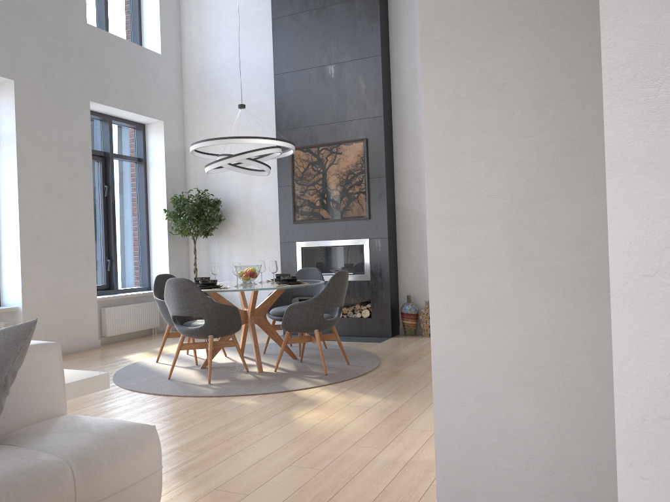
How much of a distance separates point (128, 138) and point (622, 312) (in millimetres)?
8342

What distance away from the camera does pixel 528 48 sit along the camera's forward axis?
6.60 ft

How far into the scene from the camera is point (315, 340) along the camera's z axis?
16.8ft

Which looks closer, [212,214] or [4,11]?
[4,11]

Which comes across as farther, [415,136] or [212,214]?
[212,214]

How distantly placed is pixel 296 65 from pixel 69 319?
4.16 m

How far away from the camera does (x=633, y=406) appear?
75cm

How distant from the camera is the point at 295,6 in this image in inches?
294

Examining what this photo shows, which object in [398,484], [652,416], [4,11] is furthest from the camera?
[4,11]

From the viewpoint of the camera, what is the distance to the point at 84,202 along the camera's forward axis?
6.92 metres

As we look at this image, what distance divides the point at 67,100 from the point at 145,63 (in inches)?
60.7

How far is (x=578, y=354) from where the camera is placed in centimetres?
196

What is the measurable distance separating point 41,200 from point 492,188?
18.9 feet

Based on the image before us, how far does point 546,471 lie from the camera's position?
2.01 m

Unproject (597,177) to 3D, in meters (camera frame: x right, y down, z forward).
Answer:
(0.87, -0.24, 1.93)

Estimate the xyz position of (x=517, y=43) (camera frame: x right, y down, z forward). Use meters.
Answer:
(0.64, -0.73, 2.03)

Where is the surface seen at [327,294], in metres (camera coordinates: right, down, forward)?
(-0.06, 0.37, 4.97)

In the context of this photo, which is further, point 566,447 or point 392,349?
point 392,349

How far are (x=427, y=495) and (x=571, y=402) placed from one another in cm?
85

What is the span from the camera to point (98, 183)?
772 cm

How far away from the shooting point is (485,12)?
6.80 ft

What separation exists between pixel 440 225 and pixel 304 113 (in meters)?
5.59

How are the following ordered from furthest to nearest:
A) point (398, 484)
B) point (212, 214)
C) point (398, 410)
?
point (212, 214)
point (398, 410)
point (398, 484)
